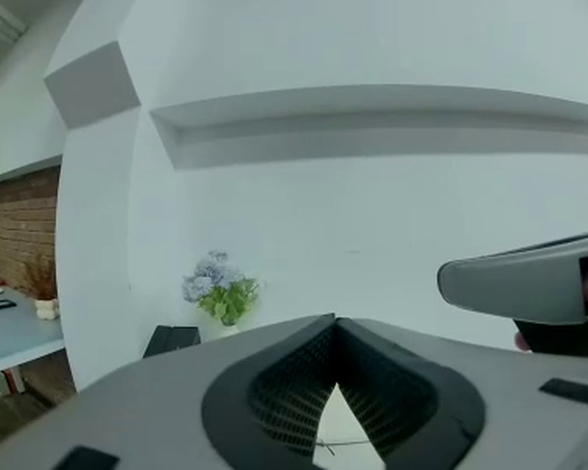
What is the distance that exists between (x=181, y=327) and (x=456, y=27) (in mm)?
1178

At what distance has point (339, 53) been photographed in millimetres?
497

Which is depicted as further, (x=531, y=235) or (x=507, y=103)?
(x=531, y=235)

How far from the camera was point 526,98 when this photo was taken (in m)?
0.431

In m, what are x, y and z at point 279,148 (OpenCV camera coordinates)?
(-0.051, -0.265, 0.697)

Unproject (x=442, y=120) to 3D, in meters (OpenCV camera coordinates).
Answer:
(0.480, -0.368, 0.607)

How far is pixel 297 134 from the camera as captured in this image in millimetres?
687

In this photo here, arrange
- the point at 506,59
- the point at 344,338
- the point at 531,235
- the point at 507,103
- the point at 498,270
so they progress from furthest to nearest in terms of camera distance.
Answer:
the point at 531,235 > the point at 507,103 > the point at 506,59 > the point at 344,338 > the point at 498,270

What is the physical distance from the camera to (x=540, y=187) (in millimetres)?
548

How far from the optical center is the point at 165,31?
58.2 cm

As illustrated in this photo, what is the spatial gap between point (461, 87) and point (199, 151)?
82.8 cm

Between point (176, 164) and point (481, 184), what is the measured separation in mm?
1019

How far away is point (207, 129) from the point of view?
737 mm

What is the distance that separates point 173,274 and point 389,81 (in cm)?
86.4

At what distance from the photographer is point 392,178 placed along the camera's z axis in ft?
2.107

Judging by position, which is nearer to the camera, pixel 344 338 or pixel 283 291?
pixel 344 338

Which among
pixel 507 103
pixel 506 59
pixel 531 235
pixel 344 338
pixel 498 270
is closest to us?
pixel 498 270

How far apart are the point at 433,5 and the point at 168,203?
106.2cm

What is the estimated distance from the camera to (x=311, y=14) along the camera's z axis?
0.505 m

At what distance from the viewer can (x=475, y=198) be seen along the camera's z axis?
1.964ft

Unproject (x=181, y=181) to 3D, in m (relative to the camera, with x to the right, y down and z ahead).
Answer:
(-0.381, -0.168, 0.755)

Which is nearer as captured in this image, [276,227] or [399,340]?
[399,340]

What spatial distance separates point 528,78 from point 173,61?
3.669 feet
